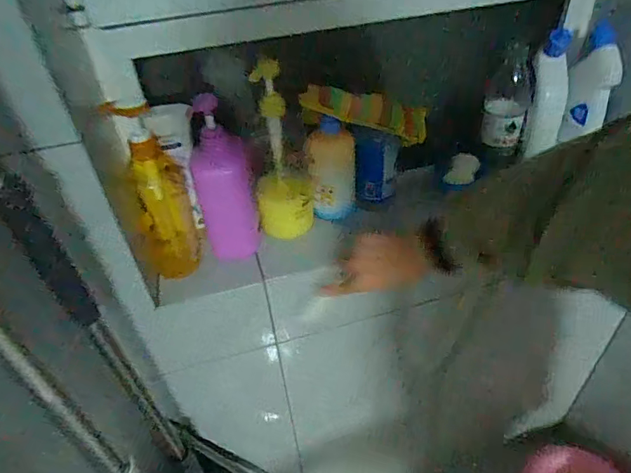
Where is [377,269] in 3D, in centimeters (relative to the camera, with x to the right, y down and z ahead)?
(7.9, 4.2, 57.1)

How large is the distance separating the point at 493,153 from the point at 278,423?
69.0 cm

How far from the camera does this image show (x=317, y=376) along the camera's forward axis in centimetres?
87.0

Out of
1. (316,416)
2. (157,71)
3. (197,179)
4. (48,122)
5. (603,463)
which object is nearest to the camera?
(48,122)

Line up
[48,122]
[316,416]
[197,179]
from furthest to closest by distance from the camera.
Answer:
[316,416] → [197,179] → [48,122]

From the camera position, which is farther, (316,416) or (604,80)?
(316,416)

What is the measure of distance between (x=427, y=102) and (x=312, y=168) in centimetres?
21.0

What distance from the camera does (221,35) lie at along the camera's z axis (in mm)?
564

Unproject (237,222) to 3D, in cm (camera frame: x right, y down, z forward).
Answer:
(-11.7, -2.1, 66.8)

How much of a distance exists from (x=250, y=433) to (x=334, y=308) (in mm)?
412

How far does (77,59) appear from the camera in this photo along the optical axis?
0.541 metres

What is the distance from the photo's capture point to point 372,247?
1.914 feet

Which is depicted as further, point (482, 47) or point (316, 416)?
point (316, 416)

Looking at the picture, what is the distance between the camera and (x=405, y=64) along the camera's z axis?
653mm

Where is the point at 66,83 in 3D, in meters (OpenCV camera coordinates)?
(-0.307, -0.190, 0.552)

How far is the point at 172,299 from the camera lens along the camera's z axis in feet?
2.036

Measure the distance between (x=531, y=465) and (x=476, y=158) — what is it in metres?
0.932

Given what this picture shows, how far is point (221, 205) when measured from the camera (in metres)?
0.656

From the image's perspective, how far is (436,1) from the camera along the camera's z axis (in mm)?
614

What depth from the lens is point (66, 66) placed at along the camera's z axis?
541 millimetres

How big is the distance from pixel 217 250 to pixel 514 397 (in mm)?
1019

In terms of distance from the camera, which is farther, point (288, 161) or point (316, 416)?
point (316, 416)

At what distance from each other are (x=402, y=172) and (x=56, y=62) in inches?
19.30
